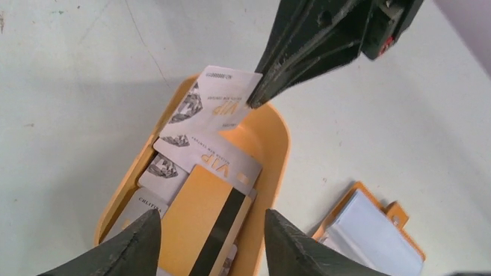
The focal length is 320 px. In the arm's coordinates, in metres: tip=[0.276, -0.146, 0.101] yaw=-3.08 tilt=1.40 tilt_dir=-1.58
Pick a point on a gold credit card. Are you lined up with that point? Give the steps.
Gold credit card: pixel (201, 222)
Going straight down, the gripper lands at: (169, 258)
Offset right in the picture: about 0.022 m
Offset up in the picture: about 0.029 m
Picture right, in the arm's axes = (cos(yaw), sin(yaw)) = (cos(-3.08), sin(-3.08)) = (-0.998, -0.062)
Picture up, in the arm's axes = (-sin(yaw), cos(yaw)) = (0.062, -0.998)
Move = offset right * picture right + offset up * picture up = 0.022 * (-0.998, -0.062) + 0.029 * (0.062, -0.998) = (-0.020, -0.030) m
Goal = tip + move = (0.276, -0.146) + (-0.020, -0.030) = (0.256, -0.176) m
Length of the move = sqrt((-0.020)^2 + (-0.030)^2) = 0.036 m
Lined up (within 0.02 m)? 0.036 >= 0.02, so no
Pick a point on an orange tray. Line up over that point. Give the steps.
Orange tray: pixel (261, 138)
Going straight down, the gripper lands at: (169, 258)
Offset right in the picture: about 0.077 m
Offset up in the picture: about 0.116 m
Picture right, in the arm's axes = (cos(yaw), sin(yaw)) = (cos(-3.08), sin(-3.08)) = (-0.998, -0.062)
Picture up, in the arm's axes = (-sin(yaw), cos(yaw)) = (0.062, -0.998)
Move = offset right * picture right + offset up * picture up = 0.077 * (-0.998, -0.062) + 0.116 * (0.062, -0.998) = (-0.070, -0.121) m
Goal = tip + move = (0.276, -0.146) + (-0.070, -0.121) = (0.206, -0.267) m
Length of the move = sqrt((-0.070)^2 + (-0.121)^2) = 0.140 m
Lined up already (within 0.02 m)? 0.140 >= 0.02, so no
